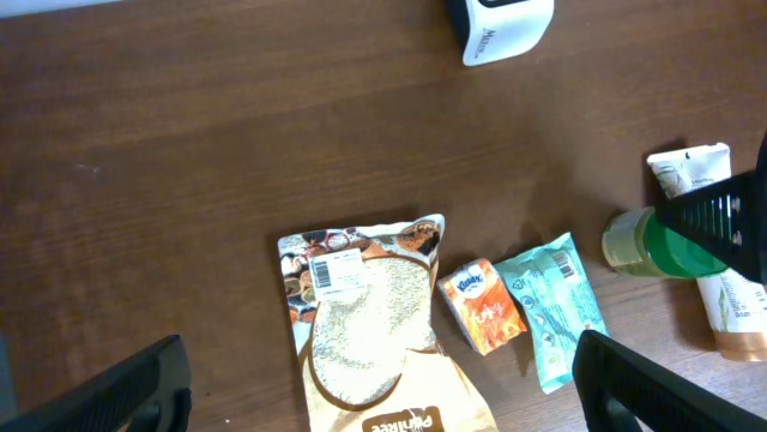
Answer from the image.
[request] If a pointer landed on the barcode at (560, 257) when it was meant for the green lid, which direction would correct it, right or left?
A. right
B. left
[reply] A
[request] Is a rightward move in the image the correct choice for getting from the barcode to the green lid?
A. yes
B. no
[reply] A
